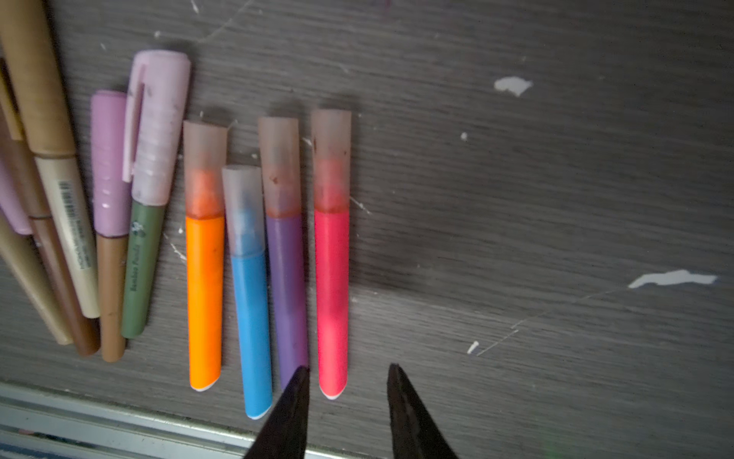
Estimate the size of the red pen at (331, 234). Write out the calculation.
True size ≈ 13.0 cm
Edges: (331, 109), (331, 399)
Size in the image = 399 - 109 = 290 px
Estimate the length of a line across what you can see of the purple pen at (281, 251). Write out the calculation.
True size ≈ 1.5 cm
Edges: (268, 253), (302, 250)
Size in the image = √((302 - 268)² + (253 - 250)²) = 34 px
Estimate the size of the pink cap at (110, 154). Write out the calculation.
True size ≈ 5.8 cm
Edges: (108, 90), (113, 236)
Size in the image = √((113 - 108)² + (236 - 90)²) = 146 px
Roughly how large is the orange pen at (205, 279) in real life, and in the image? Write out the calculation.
True size ≈ 13.0 cm
Edges: (205, 123), (205, 389)
Size in the image = 389 - 123 = 266 px
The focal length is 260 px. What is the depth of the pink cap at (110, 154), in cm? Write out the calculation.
Depth = focal length · true size / size in the image = 260 · 5.8 / 146 = 10.3 cm
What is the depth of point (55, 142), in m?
0.105
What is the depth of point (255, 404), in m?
0.142
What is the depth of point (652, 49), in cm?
8.8
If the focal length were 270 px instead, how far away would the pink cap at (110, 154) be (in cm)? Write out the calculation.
Depth = focal length · true size / size in the image = 270 · 5.8 / 146 = 10.7 cm
